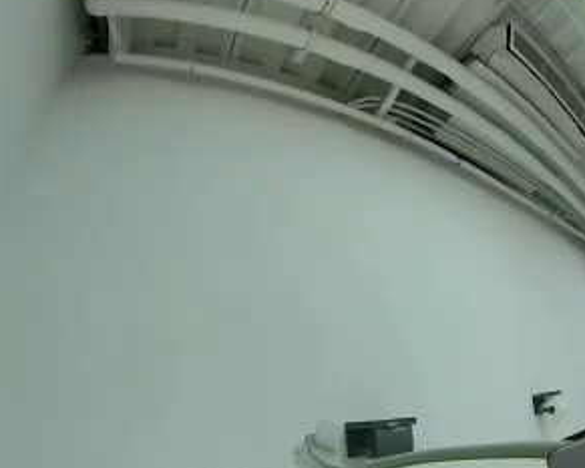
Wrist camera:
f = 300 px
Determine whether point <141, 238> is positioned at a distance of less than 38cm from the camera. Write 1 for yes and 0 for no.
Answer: 0
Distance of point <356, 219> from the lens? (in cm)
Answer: 123.6cm.
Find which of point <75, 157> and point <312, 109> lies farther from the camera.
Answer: Point <312, 109>.
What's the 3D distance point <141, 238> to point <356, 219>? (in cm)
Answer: 80.3cm.
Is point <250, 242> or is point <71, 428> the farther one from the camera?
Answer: Point <250, 242>.
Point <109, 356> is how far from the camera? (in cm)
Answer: 58.7cm.
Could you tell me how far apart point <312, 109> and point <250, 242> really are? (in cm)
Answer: 101.8cm.
